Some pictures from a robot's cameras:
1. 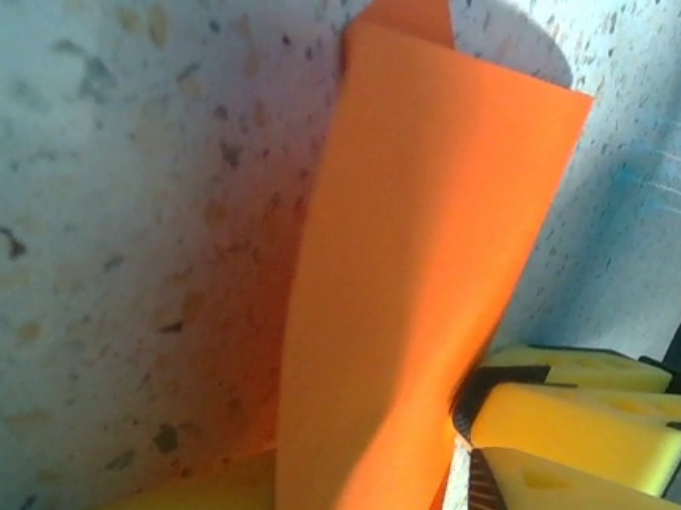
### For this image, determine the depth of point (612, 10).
Somewhere near 12.9 centimeters.

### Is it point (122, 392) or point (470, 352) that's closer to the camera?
Pretty sure it's point (122, 392).

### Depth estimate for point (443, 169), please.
It's roughly 10.3 centimeters from the lens.

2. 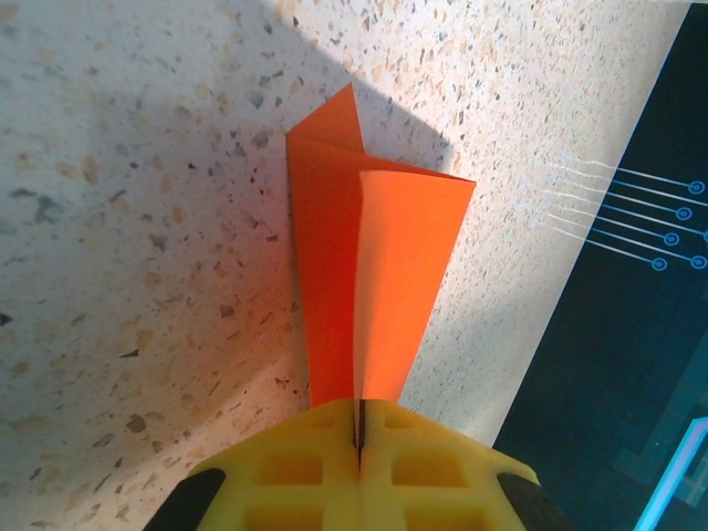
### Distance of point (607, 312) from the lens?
Roughly 61.9 centimeters.

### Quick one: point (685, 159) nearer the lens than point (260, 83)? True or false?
false

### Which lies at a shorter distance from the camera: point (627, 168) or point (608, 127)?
It's point (608, 127).

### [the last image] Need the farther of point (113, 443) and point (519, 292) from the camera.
It's point (519, 292).

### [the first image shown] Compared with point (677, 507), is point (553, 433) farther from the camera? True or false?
true

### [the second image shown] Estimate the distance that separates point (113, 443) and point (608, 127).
About 43.0 centimeters apart.

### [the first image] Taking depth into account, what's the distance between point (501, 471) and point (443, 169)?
4.9 centimeters or so.

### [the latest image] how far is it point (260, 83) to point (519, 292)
Just about 29.8 centimeters.

